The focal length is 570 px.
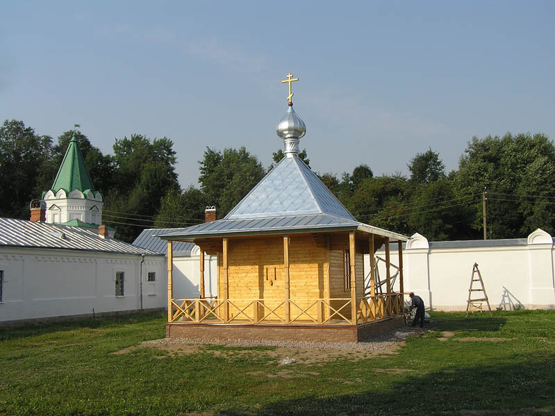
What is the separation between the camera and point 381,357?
11624mm

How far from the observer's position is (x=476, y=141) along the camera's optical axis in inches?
1768

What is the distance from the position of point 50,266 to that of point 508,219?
105ft

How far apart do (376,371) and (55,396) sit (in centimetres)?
528

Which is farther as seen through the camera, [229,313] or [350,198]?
[350,198]

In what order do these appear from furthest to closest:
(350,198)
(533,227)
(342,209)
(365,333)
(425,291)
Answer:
(350,198) > (533,227) > (425,291) > (342,209) > (365,333)

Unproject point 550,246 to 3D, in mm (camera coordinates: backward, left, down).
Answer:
(-22728, -10954, 1533)

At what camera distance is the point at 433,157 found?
181 feet

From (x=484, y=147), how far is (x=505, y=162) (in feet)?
7.45

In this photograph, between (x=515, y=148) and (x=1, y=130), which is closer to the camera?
(x=515, y=148)

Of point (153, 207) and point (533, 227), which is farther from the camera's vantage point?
point (153, 207)

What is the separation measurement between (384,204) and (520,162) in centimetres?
1116

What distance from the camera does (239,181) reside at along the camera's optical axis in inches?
2050

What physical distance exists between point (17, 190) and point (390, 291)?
40.6 metres

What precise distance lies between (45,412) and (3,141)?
49.3 meters

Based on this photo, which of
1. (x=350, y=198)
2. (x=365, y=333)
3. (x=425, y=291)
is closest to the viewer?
(x=365, y=333)

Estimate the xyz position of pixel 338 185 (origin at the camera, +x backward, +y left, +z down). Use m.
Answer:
(-54.93, -5.93, -2.15)

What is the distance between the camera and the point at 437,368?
1003cm

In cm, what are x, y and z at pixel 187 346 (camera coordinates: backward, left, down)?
(-1407, 223, 343)

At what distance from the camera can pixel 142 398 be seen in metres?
8.10

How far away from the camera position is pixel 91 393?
28.1ft

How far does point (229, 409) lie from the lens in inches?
295

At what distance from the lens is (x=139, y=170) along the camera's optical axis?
5673 cm
